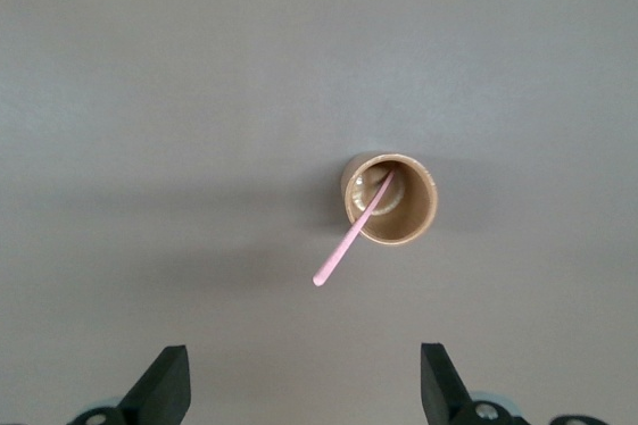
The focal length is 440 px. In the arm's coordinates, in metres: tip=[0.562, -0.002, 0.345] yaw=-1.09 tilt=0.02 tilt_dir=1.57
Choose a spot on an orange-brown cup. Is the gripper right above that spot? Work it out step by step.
Orange-brown cup: pixel (403, 216)
Going straight down, the gripper lands at: (326, 215)
Offset right in the image ~ 0.079 m
Offset up in the image ~ 0.007 m
Image right, in the arm's axes = (cos(yaw), sin(yaw)) = (cos(-1.09), sin(-1.09)) = (0.462, -0.887)
Image up, in the arm's axes = (-sin(yaw), cos(yaw)) = (0.887, 0.462)
Move = offset right * image right + offset up * image up = 0.079 * (0.462, -0.887) + 0.007 * (0.887, 0.462) = (0.043, -0.067) m
Target = tip + move = (0.562, -0.002) + (0.043, -0.067) = (0.605, -0.069) m
Distance to move = sqrt(0.043**2 + (-0.067)**2) = 0.080 m
Lined up (within 0.02 m)? 0.080 >= 0.02, so no
